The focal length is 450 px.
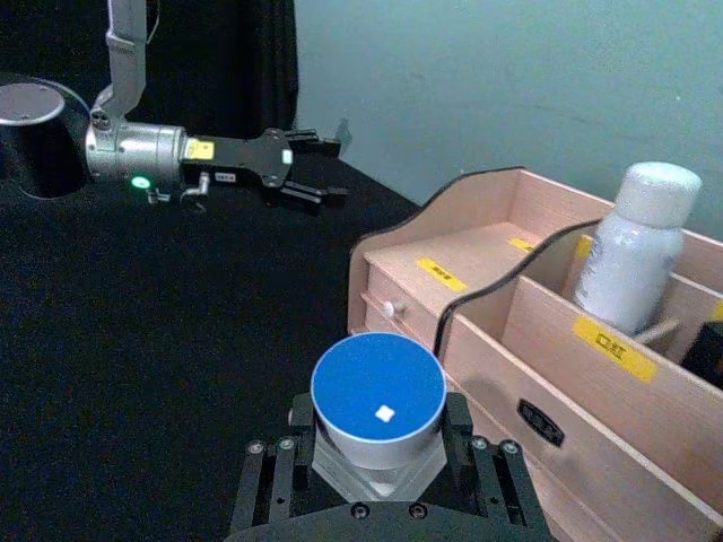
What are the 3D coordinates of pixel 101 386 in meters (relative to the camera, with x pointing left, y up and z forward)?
(0.198, -0.089, 0.340)

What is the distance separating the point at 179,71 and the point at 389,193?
1.730 feet

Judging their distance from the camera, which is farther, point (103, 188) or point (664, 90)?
point (103, 188)

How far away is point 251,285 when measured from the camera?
48.0cm

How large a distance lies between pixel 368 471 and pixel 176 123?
0.971 metres

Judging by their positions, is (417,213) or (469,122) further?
(469,122)

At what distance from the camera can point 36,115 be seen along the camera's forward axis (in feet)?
1.137

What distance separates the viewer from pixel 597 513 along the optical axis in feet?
0.732

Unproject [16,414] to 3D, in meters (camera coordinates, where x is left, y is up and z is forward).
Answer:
(0.242, -0.102, 0.313)

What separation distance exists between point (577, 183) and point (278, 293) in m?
0.344

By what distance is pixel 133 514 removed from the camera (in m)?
0.258

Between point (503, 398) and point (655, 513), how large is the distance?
8.8 centimetres

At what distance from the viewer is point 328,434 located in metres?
0.147

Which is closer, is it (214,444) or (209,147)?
(214,444)

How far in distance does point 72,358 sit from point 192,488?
17.4 centimetres

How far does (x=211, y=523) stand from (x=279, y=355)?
149 mm

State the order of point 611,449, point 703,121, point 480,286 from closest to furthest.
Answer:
point 611,449
point 480,286
point 703,121

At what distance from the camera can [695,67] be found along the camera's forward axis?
0.366 m

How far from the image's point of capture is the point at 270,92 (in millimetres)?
1003

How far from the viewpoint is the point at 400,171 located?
2.502ft

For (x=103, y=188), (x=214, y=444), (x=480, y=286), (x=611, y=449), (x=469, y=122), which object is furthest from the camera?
(x=103, y=188)

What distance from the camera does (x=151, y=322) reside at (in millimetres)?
413

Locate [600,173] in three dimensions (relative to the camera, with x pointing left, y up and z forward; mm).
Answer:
(-251, 101, 457)
